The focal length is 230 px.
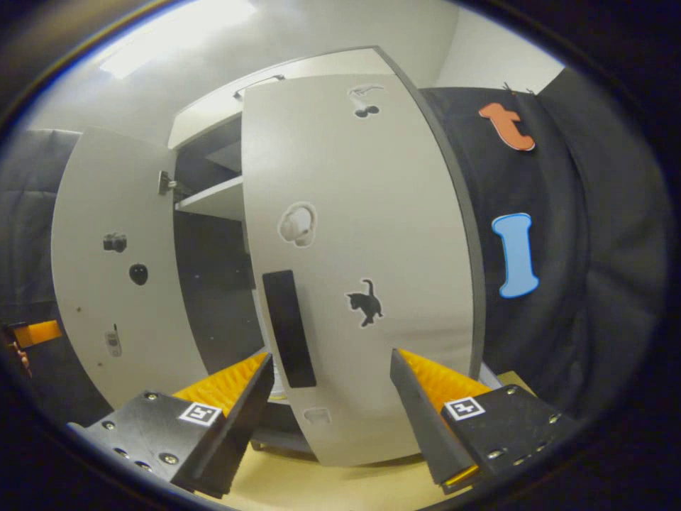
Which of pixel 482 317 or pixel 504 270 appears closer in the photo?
pixel 482 317

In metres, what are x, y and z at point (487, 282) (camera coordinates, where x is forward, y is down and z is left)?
(0.610, 0.092, -0.470)

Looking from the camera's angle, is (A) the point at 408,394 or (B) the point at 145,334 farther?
(B) the point at 145,334

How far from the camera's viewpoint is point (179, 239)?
1.288 feet

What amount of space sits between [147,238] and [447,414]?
1.564 feet

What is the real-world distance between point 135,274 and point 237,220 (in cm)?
39.8

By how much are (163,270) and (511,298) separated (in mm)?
936

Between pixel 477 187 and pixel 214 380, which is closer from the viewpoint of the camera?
pixel 214 380

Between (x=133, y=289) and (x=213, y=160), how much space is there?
0.431m

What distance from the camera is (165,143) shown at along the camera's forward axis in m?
0.345

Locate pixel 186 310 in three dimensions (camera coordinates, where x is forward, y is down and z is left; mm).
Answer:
(373, 126, 313)

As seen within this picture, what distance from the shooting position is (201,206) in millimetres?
431

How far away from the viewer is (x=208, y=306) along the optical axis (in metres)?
0.446

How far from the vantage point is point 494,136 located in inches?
22.38

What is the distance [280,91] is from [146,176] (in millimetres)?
317

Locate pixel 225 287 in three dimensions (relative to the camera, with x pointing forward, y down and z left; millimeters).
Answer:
(524, 91, 295)

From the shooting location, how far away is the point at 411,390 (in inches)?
3.86

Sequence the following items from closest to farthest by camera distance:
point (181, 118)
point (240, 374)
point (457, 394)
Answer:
1. point (457, 394)
2. point (240, 374)
3. point (181, 118)

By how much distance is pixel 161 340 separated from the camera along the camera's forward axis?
11.23 inches

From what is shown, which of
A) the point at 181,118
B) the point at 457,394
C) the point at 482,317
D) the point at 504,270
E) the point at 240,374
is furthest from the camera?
the point at 504,270

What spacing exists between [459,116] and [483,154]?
210 millimetres

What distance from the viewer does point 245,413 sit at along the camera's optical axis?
7.5 centimetres

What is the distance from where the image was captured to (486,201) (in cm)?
60.5
